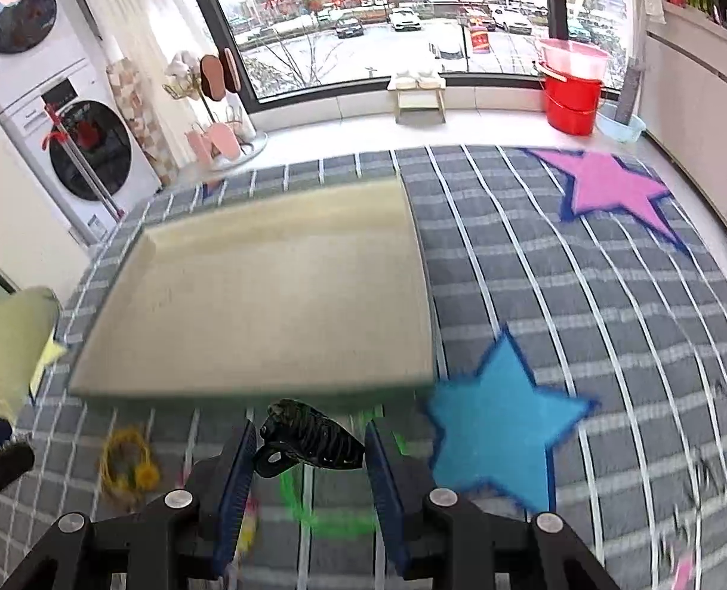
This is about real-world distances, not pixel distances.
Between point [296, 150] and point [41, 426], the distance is 1.673 m.
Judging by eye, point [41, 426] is 0.239 m from the camera.
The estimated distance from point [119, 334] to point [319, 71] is 1.918 m.
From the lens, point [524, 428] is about 0.198 m away.
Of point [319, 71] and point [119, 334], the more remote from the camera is point [319, 71].
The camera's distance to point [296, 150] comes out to 1.686 m.
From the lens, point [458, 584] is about 0.045 m away.
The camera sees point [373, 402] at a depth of 0.215 m.
